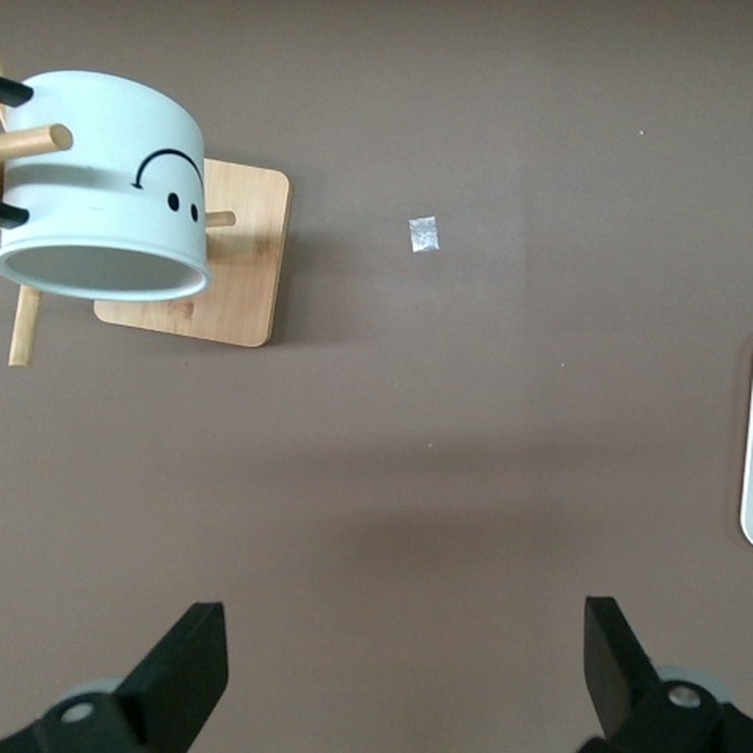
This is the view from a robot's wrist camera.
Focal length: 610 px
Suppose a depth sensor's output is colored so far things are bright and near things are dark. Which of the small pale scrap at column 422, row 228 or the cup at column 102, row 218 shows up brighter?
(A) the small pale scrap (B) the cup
A
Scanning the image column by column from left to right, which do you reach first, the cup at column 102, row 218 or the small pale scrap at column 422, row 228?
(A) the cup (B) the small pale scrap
A
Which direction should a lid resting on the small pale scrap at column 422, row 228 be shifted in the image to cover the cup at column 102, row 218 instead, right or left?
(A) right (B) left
B
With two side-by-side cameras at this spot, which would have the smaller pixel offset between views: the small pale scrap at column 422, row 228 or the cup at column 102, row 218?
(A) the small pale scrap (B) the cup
A
